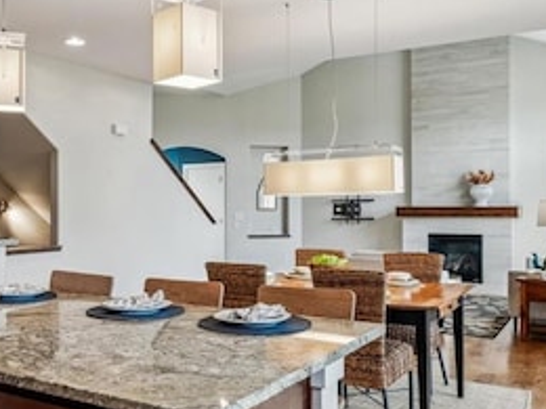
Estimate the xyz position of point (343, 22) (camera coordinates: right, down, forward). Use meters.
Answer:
(0.52, -1.42, 5.13)

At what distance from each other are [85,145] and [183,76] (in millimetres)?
4154

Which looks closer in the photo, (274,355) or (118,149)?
(274,355)

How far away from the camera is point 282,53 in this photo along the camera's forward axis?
20.7 ft

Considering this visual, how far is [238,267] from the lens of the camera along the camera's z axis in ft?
12.6

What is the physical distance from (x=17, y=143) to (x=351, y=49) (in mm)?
3241

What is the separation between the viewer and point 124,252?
6.58 m

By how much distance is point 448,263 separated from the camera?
9326 millimetres

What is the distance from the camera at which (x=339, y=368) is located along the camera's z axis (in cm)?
190

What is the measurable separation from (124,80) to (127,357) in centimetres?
549

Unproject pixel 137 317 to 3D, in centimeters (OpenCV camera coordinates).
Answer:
(-48, 40, 224)

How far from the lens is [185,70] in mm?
2279

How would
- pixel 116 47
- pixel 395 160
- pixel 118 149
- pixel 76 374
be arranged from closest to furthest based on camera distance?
pixel 76 374, pixel 395 160, pixel 116 47, pixel 118 149

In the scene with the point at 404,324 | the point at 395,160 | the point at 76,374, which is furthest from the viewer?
the point at 395,160

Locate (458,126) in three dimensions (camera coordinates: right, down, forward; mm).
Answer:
(2516, -1079, 9344)

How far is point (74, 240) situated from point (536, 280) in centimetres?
433

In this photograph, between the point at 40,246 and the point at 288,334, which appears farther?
the point at 40,246

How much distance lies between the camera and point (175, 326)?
2.14 m

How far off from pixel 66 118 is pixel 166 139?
3763 mm

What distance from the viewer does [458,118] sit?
9.33m

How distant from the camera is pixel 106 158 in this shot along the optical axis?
645 centimetres

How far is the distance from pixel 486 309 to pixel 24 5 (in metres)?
6.22
